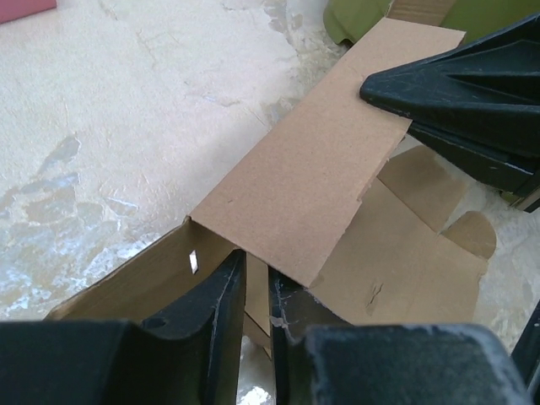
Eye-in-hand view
Q1. Tell me how far into the scene point (222, 273) sits, measured from the camera.
a: 2 in
b: 1 in
c: 5 in
A1. c

Q2. How far into the scene is point (516, 274), counting from the camera?
a: 24 in
b: 95 in
c: 48 in
d: 12 in
A2. d

Q3. Estimate the camera's range to point (258, 48).
a: 7 in
b: 23 in
c: 13 in
d: 41 in
A3. c

Q4. Point (258, 48) from point (516, 274), distance?
a: 13 in
b: 6 in
c: 3 in
d: 27 in
A4. a

Q5. Can you see whether point (140, 204) or point (407, 104) is farther from the camera?
a: point (407, 104)
b: point (140, 204)
A5. b

Q6. From where this photo was taken, how far away is point (512, 160)?
a: 11 in
b: 46 in
c: 23 in
d: 5 in
A6. d

Q7. Distance of point (140, 204) relative to point (407, 104)?
a: 4 in
b: 17 in
c: 11 in
d: 7 in
A7. d

